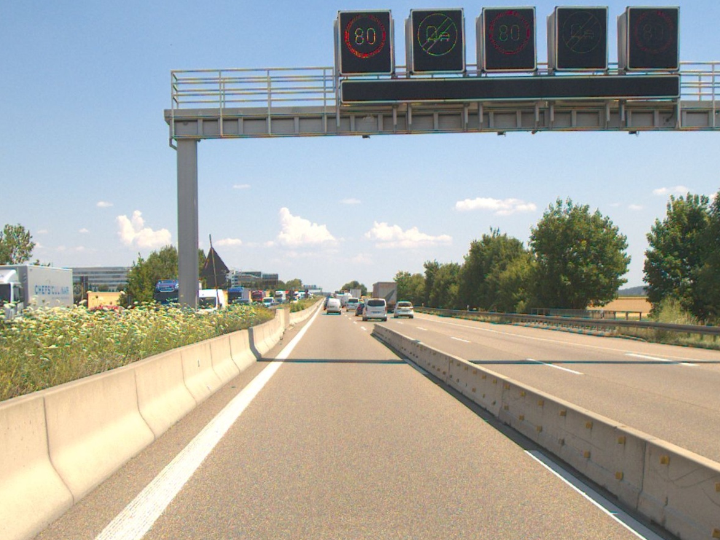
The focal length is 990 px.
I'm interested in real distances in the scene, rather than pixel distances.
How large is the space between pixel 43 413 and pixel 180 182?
1983 cm

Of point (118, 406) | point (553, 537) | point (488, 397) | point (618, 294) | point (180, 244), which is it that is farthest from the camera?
point (618, 294)

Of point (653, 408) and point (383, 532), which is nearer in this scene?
point (383, 532)

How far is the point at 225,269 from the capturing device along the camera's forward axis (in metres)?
38.3

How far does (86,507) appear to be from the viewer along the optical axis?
738cm

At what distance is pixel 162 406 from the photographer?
11.9m

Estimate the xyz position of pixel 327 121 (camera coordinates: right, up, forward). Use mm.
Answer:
(-863, 3782, 26759)

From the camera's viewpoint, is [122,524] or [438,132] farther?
[438,132]

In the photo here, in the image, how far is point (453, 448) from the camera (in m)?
10.6

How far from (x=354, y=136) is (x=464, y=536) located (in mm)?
20928

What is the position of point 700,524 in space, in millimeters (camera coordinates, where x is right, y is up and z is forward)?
(2180, -1559, 6337)

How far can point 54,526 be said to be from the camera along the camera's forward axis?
21.7ft

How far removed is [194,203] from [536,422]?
669 inches

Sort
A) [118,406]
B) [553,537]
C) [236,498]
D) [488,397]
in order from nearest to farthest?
[553,537], [236,498], [118,406], [488,397]

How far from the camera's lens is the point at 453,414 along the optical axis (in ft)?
45.5

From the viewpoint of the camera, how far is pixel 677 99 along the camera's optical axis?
26.7 m

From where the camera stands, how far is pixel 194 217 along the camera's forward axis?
2672 cm

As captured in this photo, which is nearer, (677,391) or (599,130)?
(677,391)

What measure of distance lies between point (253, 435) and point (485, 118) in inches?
676

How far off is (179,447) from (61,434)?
110 inches

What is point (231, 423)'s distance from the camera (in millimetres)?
12493

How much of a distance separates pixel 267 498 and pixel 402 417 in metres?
5.91

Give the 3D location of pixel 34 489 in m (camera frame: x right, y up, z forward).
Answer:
(-2.21, -1.42, 6.67)
